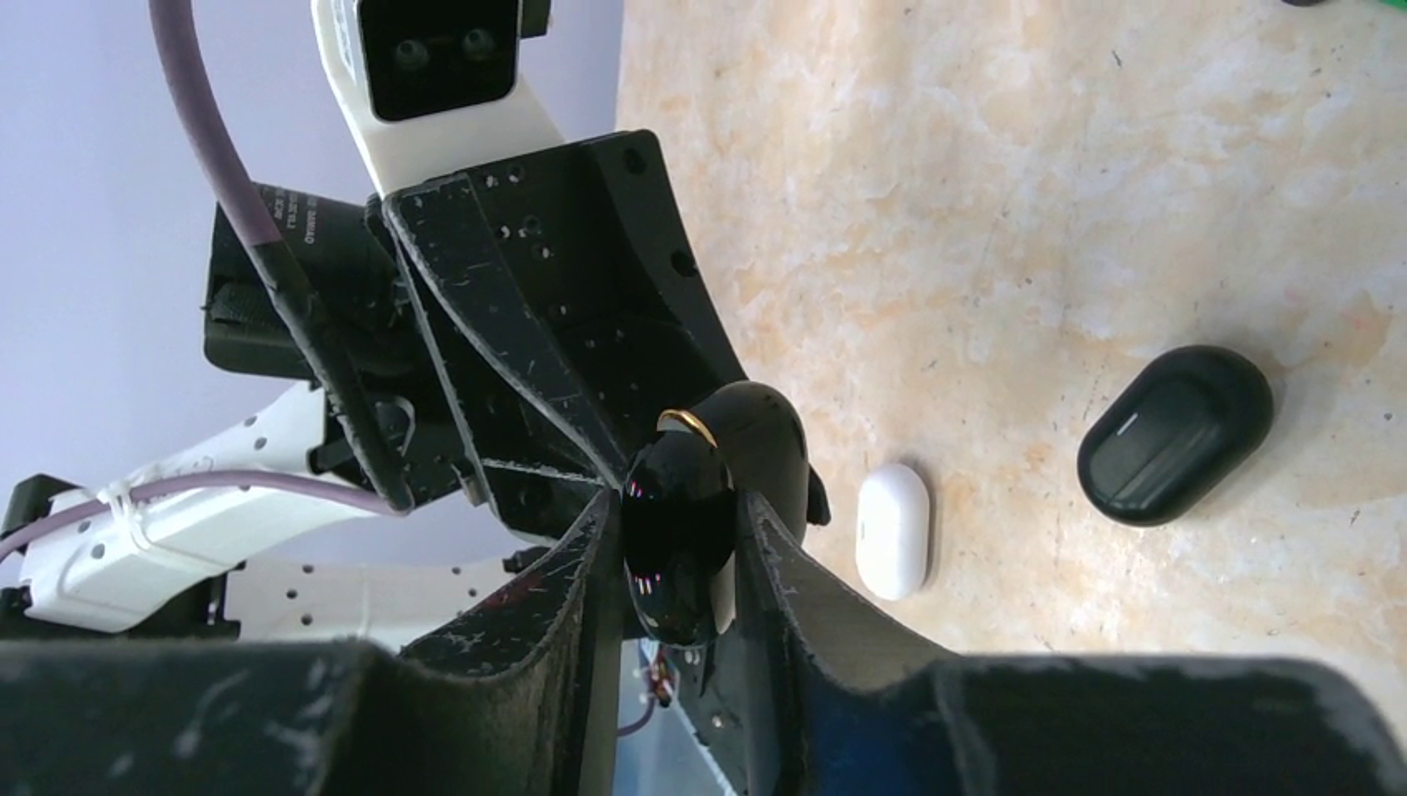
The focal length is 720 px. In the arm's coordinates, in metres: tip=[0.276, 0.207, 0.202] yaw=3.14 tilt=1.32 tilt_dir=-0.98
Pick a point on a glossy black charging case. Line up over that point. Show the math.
Glossy black charging case: at (1180, 430)
Spot straight below the gripper: (1179, 484)
Offset right in the picture ~ 0.003 m
Offset up in the picture ~ 0.017 m
Picture right, in the arm's axes = (cos(yaw), sin(yaw)) = (cos(3.14), sin(3.14)) = (-1.000, 0.002)
Picture up, in the arm's axes = (-sin(yaw), cos(yaw)) = (-0.002, -1.000)
Move = offset right * picture right + offset up * picture up = 0.003 * (-1.000, 0.002) + 0.017 * (-0.002, -1.000) = (-0.003, -0.017) m
Goal = tip + move = (0.276, 0.207) + (-0.003, -0.017) = (0.273, 0.190) m
Length of the move = sqrt((-0.003)**2 + (-0.017)**2) = 0.017 m
Lined up before moving (within 0.02 m)? 0.017 < 0.02, so yes
